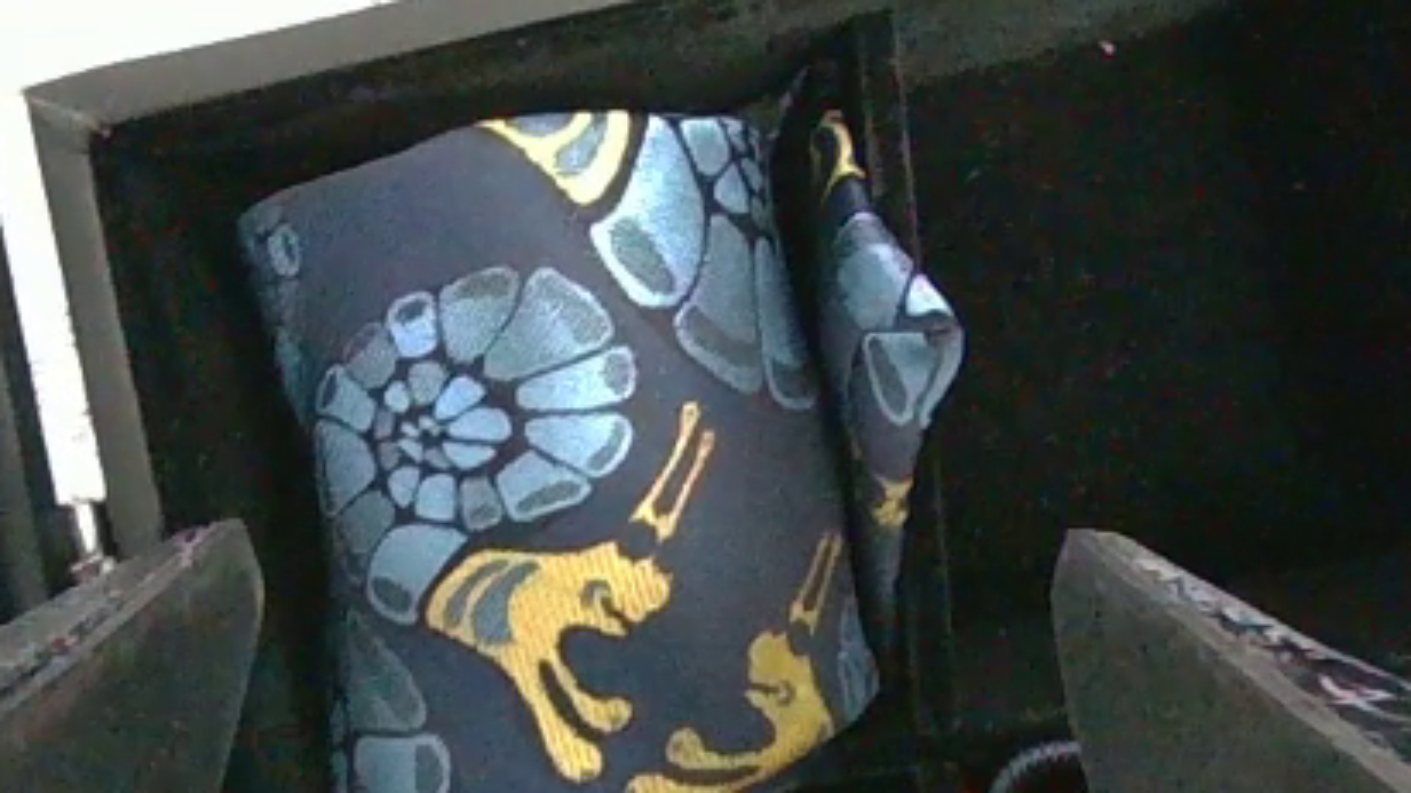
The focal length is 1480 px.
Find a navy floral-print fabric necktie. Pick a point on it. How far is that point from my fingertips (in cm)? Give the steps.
Where the fingertips would meet: pixel (641, 566), depth ≈ 14.9 cm
Navy floral-print fabric necktie: pixel (609, 468), depth ≈ 14.0 cm
Forward = object depth - fingertip depth = 14.0 - 14.9 = -0.9 cm
Right of the fingertips ≈ -0.3 cm
Down from the fingertips ≈ -1.0 cm
Distance = √(forward² + right² + down²) = √((-0.9)² + (-0.3)² + (-1.0)²) = 1.4 cm
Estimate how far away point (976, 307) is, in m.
0.216
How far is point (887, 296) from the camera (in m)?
0.151
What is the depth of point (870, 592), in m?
0.162
